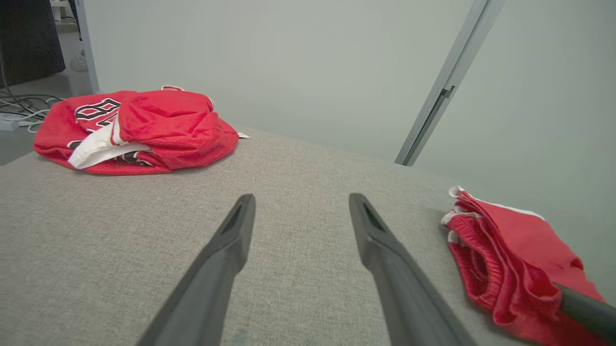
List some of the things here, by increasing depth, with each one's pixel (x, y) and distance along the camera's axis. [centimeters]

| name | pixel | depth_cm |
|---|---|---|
| folded red cloth | [508, 260] | 20.6 |
| folded red cloth | [169, 129] | 26.6 |

